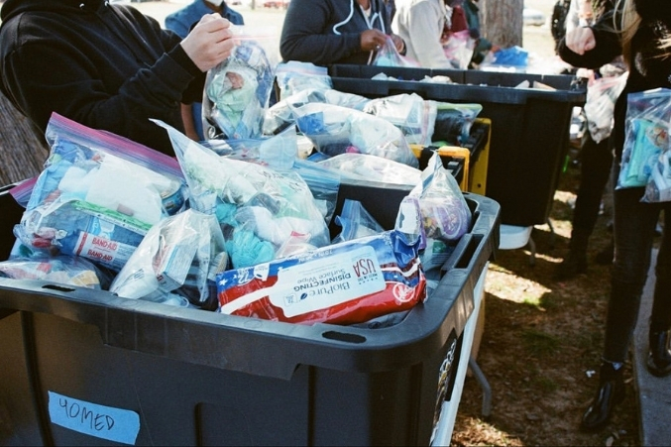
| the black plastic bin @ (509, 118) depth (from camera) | 2.4 m |
